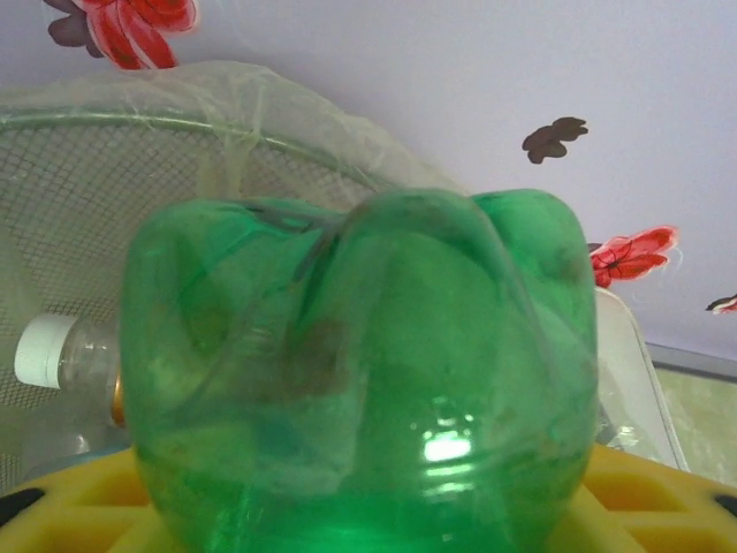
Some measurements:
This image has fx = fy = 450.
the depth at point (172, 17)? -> around 24.2 centimeters
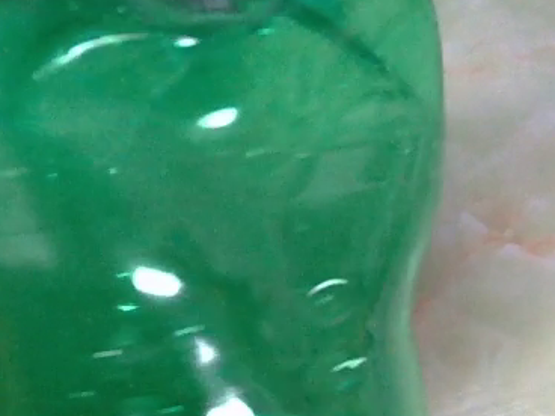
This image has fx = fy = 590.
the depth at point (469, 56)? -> around 12.3 centimeters
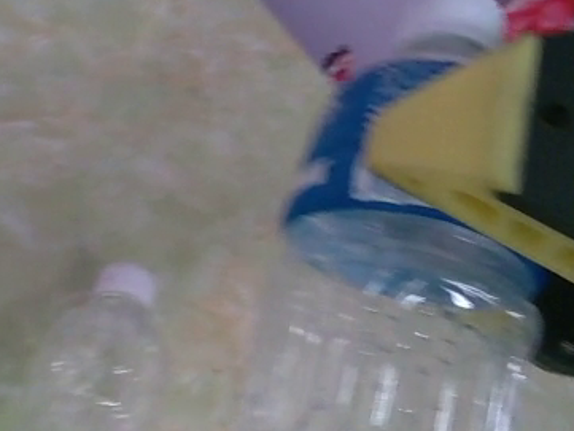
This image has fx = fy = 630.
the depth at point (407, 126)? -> around 15.2 centimeters
